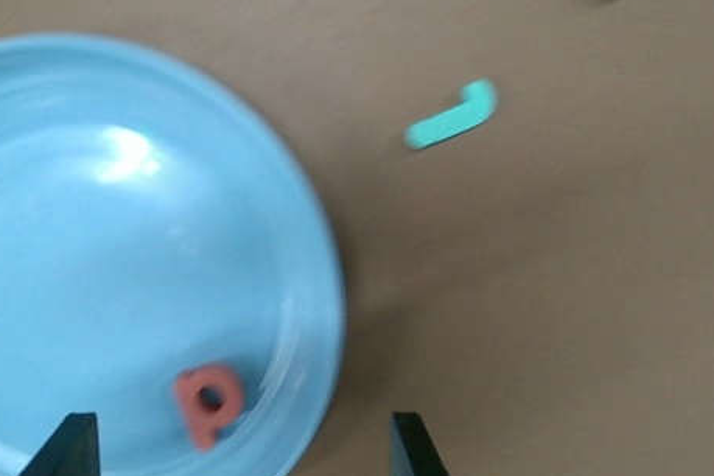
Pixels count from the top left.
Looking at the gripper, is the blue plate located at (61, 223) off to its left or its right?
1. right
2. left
2
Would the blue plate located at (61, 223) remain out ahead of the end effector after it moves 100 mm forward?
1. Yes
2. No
2
